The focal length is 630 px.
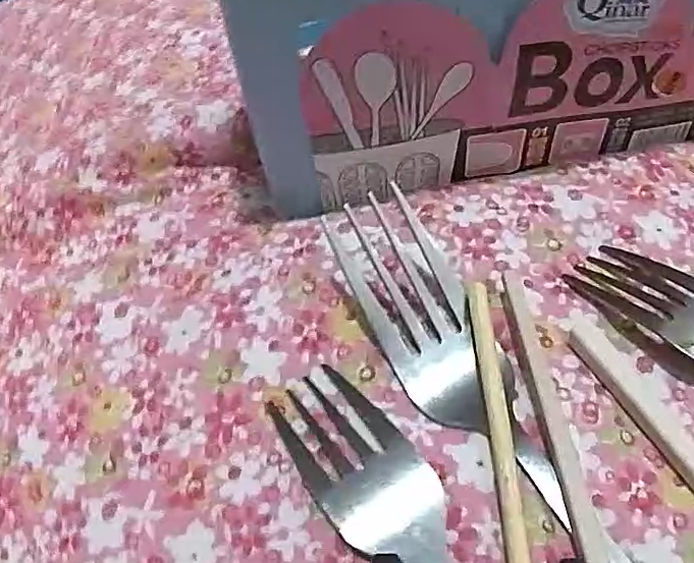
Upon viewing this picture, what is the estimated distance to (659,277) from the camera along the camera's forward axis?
15.4cm

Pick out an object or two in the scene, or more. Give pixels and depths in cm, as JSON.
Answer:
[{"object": "wooden chopstick", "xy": [508, 472], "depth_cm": 13.2}, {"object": "flowered tablecloth", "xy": [79, 350], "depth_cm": 17.5}]

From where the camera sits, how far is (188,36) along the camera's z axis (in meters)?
0.269

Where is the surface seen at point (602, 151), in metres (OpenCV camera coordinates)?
(0.081, -0.046, 0.193)

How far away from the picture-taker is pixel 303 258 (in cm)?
17.8

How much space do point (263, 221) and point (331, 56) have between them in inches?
2.44

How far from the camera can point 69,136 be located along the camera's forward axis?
0.237 m

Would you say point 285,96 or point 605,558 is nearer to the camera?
point 605,558

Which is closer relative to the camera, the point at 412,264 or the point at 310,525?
the point at 310,525

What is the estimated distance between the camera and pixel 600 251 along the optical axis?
0.165 m

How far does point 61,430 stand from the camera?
16.0cm

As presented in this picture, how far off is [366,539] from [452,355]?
0.163 ft

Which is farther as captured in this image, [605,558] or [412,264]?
[412,264]

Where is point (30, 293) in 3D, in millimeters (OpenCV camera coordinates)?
(-107, -1, 193)

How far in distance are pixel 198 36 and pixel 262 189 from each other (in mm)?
109

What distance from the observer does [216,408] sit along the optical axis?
15.5 centimetres

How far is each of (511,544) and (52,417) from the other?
0.422 ft

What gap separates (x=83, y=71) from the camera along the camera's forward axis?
10.65 inches
